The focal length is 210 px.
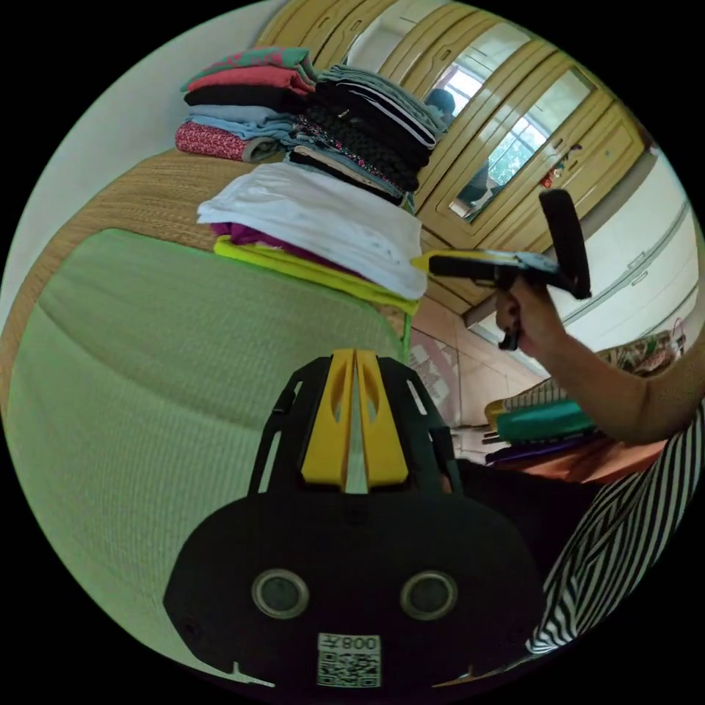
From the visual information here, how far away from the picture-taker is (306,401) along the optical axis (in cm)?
8.8

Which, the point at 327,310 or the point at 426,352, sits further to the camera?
the point at 426,352

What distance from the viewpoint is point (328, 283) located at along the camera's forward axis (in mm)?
331

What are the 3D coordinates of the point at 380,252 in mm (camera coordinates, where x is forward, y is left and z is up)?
(348, -48, 194)

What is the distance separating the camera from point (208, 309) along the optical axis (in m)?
0.252

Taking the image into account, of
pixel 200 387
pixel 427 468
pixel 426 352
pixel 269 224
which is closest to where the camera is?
pixel 427 468

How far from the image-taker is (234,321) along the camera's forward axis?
0.262 metres

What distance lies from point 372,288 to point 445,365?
45.89 inches

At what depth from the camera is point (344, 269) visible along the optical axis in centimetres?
34.2

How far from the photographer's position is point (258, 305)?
0.931 ft

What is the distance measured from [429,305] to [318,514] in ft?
5.330

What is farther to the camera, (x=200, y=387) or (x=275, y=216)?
(x=275, y=216)

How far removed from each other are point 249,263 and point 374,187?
0.469 m

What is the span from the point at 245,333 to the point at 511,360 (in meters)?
2.149

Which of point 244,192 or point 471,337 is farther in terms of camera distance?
point 471,337

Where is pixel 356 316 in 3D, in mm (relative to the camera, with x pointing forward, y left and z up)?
(335, -3, 69)

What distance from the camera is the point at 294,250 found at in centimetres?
31.6

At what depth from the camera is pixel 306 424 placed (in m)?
0.078

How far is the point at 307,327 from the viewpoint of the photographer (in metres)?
0.299

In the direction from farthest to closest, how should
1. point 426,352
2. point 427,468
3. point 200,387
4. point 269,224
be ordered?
point 426,352, point 269,224, point 200,387, point 427,468

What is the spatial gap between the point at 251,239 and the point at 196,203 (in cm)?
26.7

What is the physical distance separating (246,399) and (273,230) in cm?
27.6

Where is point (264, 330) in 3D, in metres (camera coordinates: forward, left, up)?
(0.273, 0.125, 0.040)
